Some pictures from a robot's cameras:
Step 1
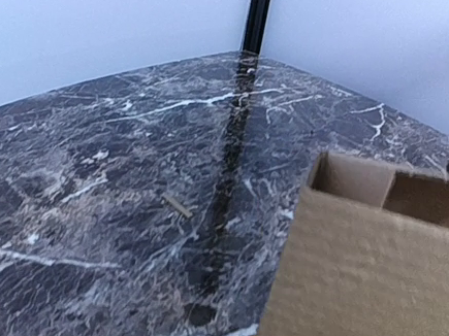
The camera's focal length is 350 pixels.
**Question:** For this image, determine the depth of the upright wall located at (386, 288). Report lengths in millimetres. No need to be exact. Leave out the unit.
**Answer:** 76

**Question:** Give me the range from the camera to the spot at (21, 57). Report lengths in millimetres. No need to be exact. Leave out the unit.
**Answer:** 372

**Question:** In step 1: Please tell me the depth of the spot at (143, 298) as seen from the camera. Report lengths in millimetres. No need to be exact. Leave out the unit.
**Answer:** 182

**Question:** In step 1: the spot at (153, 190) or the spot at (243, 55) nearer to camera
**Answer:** spot at (153, 190)

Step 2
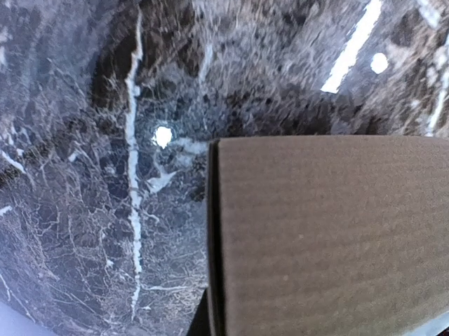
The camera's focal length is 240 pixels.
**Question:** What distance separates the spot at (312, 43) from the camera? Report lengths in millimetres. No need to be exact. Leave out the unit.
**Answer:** 91

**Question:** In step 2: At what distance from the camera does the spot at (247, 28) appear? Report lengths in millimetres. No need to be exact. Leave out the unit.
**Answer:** 90

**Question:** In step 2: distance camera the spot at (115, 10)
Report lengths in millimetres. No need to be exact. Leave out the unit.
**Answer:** 87

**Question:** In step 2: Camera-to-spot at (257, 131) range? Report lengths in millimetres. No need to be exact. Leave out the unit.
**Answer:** 113

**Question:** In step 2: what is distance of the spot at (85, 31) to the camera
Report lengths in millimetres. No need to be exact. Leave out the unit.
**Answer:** 91

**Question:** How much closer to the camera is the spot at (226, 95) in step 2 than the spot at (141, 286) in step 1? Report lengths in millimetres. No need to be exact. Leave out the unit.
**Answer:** 83

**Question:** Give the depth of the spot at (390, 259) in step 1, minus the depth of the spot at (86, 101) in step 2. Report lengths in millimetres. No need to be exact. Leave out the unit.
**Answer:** -34

